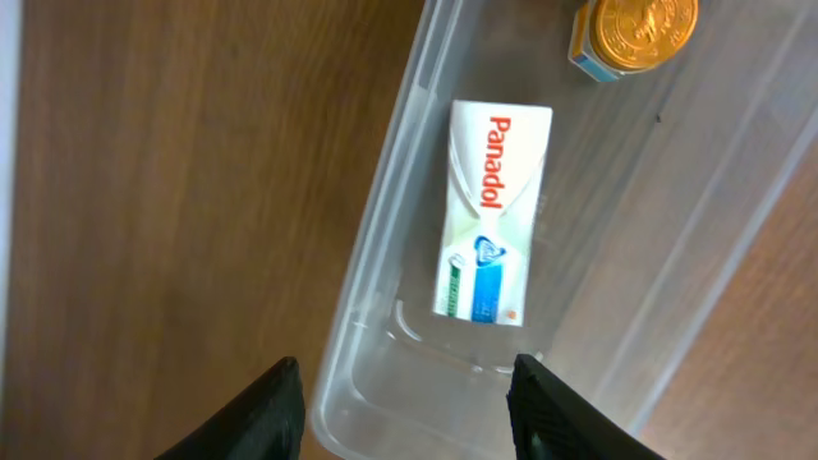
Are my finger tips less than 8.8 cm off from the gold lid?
no
